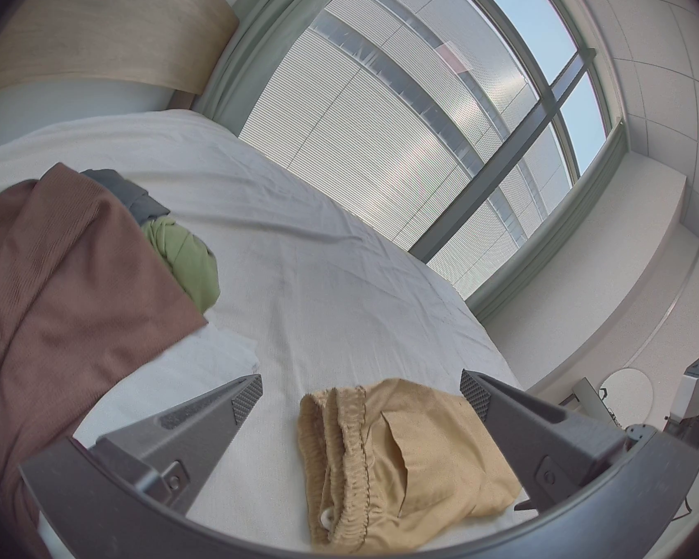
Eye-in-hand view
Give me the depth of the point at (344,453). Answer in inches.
5.8 in, roughly.
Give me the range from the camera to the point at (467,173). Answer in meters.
The depth is 1.217 m.
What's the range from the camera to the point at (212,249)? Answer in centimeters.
28.6 cm.
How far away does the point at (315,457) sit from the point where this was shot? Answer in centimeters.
Somewhere near 16.9 cm.
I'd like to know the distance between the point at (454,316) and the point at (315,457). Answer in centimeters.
88.6 cm
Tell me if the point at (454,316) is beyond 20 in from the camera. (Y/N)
Y
